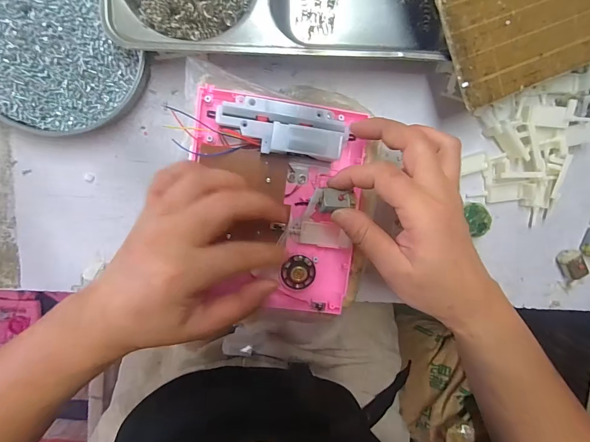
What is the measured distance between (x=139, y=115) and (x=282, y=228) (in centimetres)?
15.7

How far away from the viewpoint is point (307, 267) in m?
0.281

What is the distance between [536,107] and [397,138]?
177 mm

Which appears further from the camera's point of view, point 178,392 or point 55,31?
point 178,392

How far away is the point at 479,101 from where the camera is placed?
0.840ft

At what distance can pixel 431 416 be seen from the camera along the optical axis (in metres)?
0.846

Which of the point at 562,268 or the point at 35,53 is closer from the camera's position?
the point at 35,53

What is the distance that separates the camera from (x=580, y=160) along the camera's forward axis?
0.318 m

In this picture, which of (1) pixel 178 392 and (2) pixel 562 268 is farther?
(1) pixel 178 392

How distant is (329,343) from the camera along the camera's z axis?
14.81 inches

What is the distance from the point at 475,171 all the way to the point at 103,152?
0.333 m

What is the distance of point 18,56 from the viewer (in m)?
0.273

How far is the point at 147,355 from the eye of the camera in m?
0.418

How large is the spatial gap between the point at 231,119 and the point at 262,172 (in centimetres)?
4.4

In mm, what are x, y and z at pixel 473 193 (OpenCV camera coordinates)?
(171, -26, 319)

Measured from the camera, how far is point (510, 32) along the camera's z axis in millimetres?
257

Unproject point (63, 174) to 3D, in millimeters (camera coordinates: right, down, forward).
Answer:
(-193, -39, 297)

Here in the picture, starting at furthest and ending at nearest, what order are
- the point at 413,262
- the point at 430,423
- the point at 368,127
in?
1. the point at 430,423
2. the point at 368,127
3. the point at 413,262

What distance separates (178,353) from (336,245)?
23.8 centimetres

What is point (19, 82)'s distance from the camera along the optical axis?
27.3cm

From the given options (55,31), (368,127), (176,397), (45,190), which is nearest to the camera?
(368,127)

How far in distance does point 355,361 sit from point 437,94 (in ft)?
0.969

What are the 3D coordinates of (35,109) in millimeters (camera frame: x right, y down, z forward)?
(-200, -86, 276)
